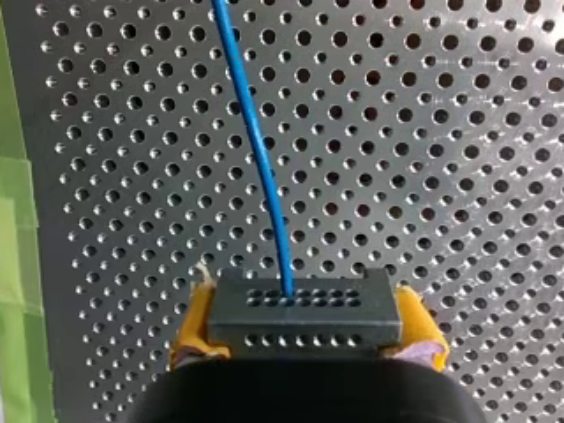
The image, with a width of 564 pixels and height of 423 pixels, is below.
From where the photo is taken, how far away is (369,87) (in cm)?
30.4

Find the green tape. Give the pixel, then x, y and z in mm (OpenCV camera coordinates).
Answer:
[0, 219], at (-187, 5, 361)

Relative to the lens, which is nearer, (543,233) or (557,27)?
(557,27)

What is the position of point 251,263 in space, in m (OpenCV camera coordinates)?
(-0.020, 0.035, 0.352)

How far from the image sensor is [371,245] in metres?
0.338

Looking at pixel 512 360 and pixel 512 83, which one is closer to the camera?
pixel 512 83

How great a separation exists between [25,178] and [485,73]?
0.289 m

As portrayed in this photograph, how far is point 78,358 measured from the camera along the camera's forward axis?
1.296 ft

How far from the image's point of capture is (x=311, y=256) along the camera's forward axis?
0.345 meters

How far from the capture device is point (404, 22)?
29.1 cm

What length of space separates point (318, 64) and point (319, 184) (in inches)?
2.79

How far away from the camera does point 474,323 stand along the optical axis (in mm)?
349

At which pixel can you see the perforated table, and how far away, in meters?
(492, 177), 0.314 meters

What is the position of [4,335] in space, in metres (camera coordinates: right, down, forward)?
(-0.204, 0.091, 0.395)

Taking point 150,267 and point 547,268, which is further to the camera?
point 150,267

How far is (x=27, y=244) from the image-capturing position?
0.366 metres

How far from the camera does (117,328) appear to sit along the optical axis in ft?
1.253

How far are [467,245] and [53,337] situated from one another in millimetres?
298

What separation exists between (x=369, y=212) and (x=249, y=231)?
7.8 centimetres
